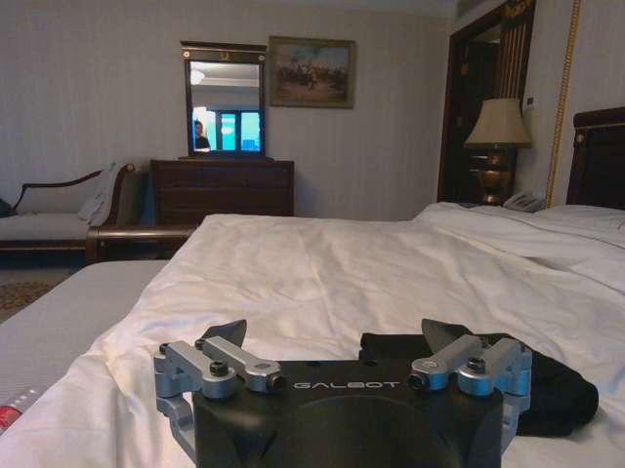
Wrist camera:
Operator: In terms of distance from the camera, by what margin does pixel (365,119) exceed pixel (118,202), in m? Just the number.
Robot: 0.91
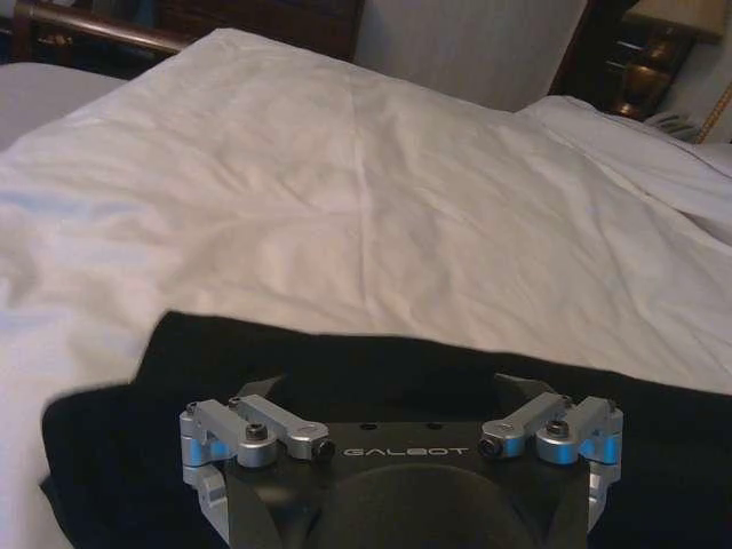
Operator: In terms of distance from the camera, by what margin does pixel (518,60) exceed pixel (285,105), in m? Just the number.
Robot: 2.51
